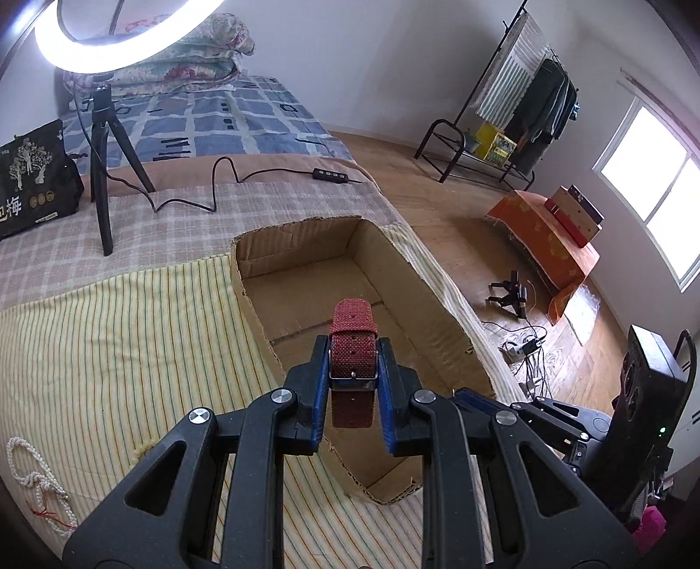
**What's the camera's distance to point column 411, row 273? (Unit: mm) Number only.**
293

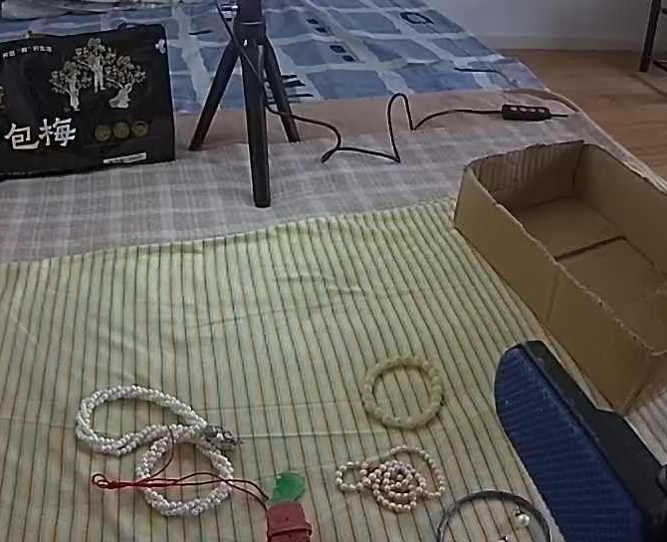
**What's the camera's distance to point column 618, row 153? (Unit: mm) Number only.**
701

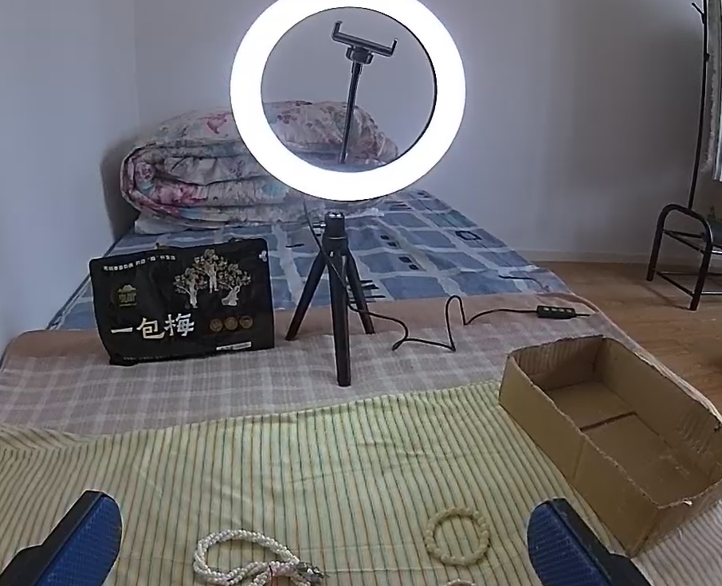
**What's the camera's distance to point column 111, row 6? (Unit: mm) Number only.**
1135

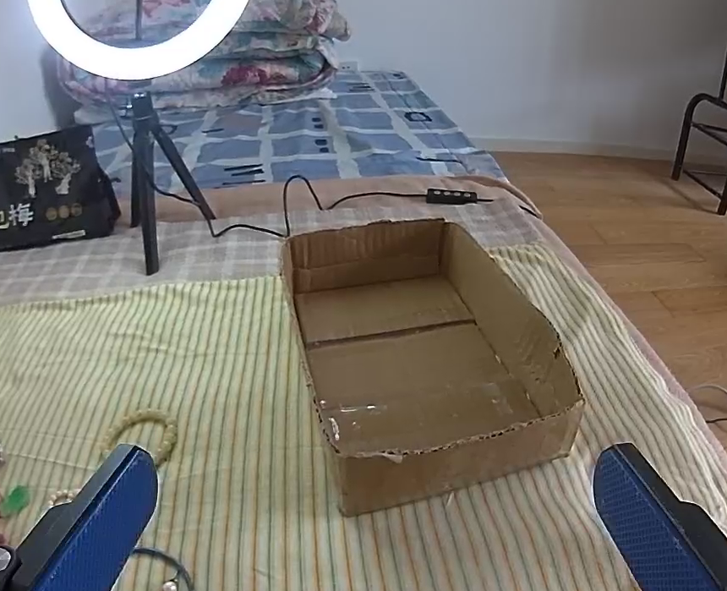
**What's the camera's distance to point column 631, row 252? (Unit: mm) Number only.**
1266

